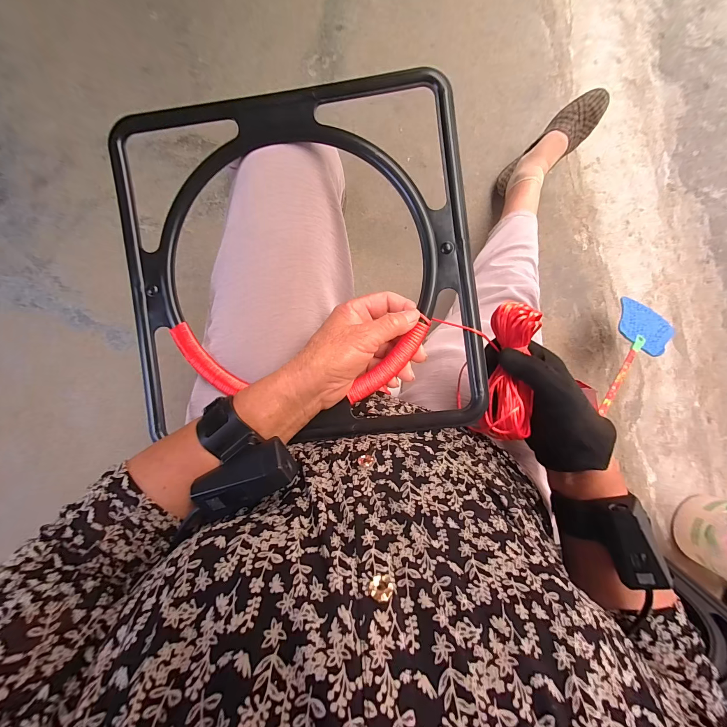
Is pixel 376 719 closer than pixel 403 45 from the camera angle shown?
Yes

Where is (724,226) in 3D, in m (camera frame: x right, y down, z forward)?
(1.005, -0.382, 0.860)

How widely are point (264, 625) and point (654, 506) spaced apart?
1021 millimetres

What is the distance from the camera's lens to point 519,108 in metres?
0.84

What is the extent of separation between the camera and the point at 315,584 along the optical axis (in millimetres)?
157

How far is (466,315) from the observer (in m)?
0.28

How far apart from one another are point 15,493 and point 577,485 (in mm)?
1418

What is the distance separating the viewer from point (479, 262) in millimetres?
636

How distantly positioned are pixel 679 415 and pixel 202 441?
1105 millimetres

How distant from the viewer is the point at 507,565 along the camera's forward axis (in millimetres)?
182

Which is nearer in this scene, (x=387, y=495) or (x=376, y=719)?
(x=376, y=719)

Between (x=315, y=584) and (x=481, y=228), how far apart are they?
2.905ft

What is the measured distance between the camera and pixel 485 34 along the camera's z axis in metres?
0.86

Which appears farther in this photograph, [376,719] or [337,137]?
[337,137]

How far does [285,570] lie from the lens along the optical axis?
0.16 m

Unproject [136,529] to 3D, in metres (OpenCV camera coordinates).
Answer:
(-0.165, 0.121, 0.225)

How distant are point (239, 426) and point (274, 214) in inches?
7.84

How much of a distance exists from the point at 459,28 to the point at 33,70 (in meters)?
1.24

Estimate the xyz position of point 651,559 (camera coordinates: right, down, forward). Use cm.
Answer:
(22.3, 15.1, 23.8)

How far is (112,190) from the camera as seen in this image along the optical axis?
0.93 meters

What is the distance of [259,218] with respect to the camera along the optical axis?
0.29m

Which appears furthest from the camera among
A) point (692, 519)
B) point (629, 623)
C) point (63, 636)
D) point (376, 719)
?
point (692, 519)

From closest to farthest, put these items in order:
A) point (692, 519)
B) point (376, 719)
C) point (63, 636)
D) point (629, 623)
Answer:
point (376, 719), point (63, 636), point (629, 623), point (692, 519)
